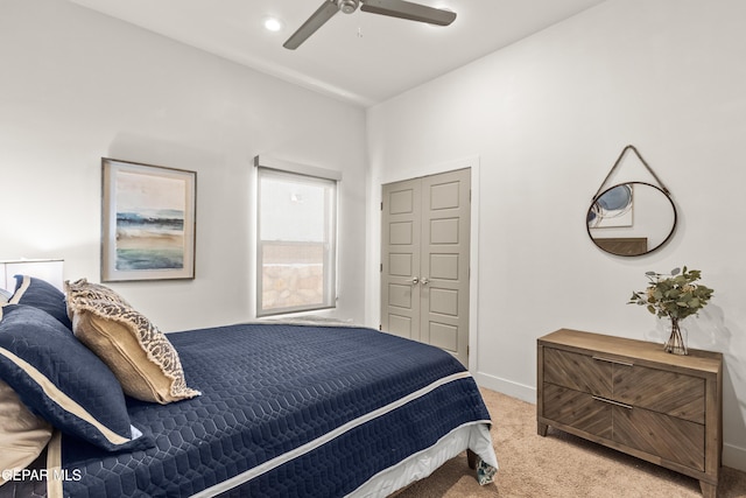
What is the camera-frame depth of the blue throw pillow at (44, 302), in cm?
155.2
